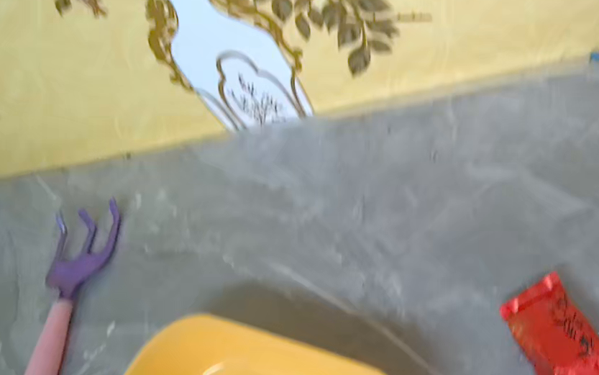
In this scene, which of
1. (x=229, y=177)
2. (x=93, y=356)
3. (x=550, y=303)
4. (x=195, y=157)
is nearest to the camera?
(x=550, y=303)

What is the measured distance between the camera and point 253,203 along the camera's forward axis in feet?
1.887

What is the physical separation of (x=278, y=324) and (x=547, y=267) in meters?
0.248

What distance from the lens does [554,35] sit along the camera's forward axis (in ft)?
1.590

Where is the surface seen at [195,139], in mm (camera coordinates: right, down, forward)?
(-120, -57, 685)

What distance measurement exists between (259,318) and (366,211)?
0.137 meters

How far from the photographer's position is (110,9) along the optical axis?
57.9 cm

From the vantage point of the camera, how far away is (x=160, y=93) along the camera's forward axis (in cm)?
66.1

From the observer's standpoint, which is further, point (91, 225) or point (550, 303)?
point (91, 225)

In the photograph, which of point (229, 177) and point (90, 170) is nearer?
point (229, 177)

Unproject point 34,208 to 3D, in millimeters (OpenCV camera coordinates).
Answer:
(-315, 24, 742)

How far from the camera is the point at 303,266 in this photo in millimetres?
494

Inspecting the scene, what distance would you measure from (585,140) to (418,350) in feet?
0.808

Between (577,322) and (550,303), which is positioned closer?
(577,322)

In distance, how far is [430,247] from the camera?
1.434 ft

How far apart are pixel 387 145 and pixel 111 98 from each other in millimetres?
350

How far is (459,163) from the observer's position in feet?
1.555

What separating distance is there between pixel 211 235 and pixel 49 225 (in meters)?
0.242

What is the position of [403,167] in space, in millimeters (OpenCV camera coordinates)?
(111, -20, 504)

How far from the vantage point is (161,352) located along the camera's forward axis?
0.444 metres

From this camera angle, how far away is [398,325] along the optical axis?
411 millimetres

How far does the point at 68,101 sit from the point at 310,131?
29.8 centimetres

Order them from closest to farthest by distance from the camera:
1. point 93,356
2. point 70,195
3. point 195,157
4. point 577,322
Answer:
1. point 577,322
2. point 93,356
3. point 195,157
4. point 70,195
